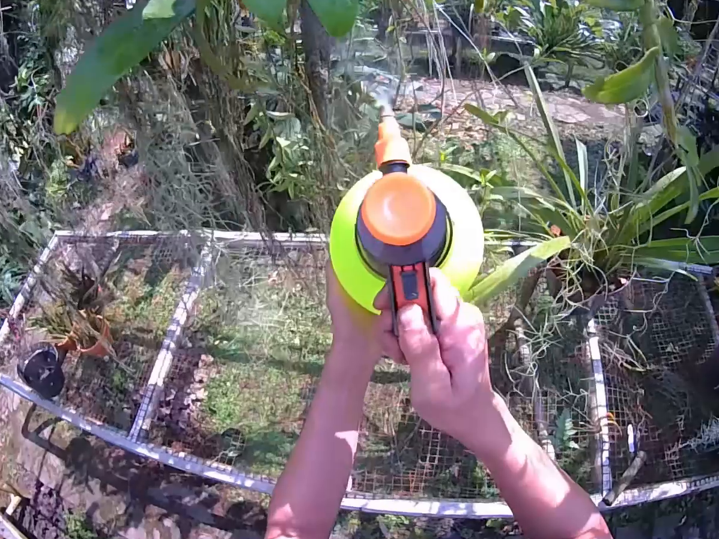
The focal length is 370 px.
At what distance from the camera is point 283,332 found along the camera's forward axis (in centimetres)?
184.9

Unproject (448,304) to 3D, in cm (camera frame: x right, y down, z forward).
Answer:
(5.4, 2.1, 22.1)

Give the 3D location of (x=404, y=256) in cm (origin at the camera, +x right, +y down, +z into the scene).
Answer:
(2.6, -0.7, 21.2)

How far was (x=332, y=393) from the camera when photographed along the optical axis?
38.2cm

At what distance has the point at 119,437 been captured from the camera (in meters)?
0.911

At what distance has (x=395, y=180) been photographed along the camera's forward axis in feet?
0.517

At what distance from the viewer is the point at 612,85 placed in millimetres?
100

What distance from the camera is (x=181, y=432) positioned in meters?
1.484

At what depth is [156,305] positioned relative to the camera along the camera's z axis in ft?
6.606

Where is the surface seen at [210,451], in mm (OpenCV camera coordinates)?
(-679, 801, 1412)

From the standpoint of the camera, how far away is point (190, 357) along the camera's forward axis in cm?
173.4

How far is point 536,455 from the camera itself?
258mm
